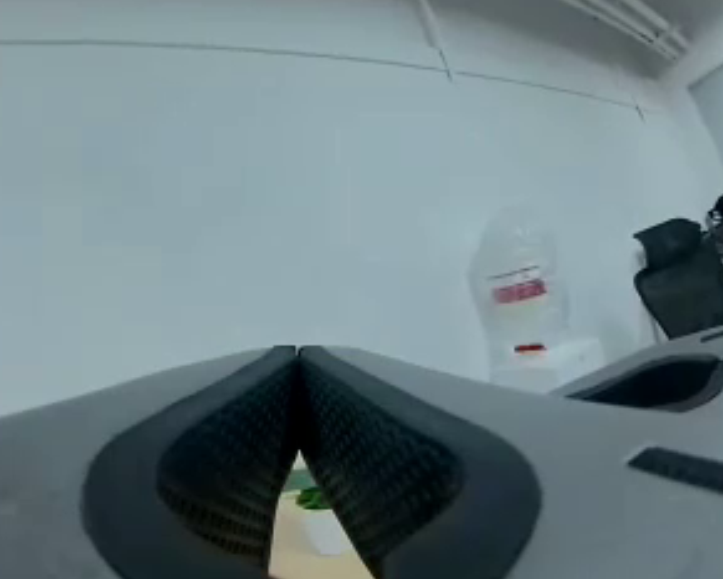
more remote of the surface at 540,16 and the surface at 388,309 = the surface at 540,16
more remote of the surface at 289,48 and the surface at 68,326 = the surface at 289,48
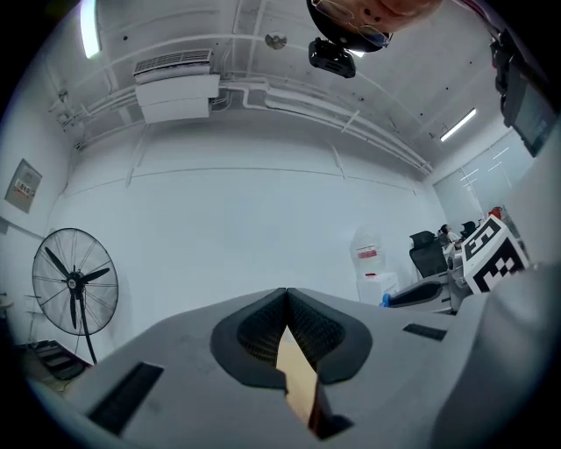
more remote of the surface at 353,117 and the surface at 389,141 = the surface at 389,141
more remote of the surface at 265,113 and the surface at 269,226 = the surface at 265,113
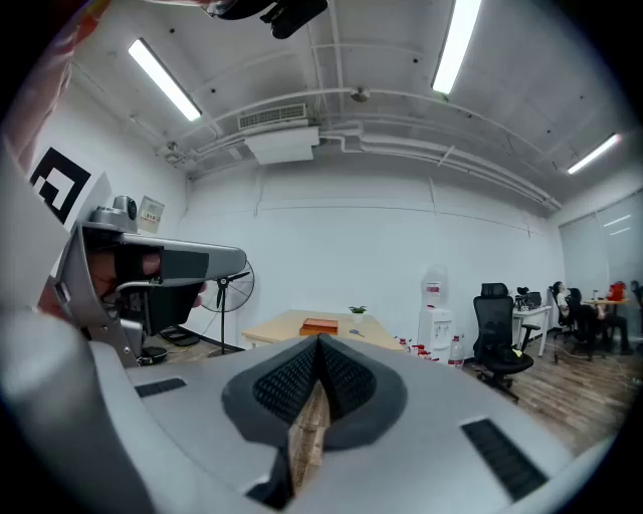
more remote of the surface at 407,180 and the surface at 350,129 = the surface at 407,180
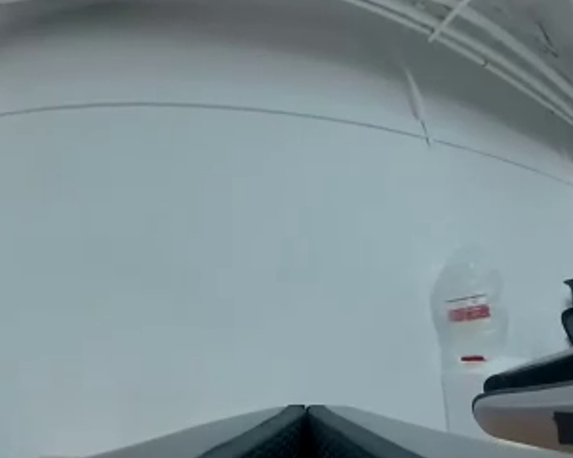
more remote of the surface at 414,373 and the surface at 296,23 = the surface at 296,23
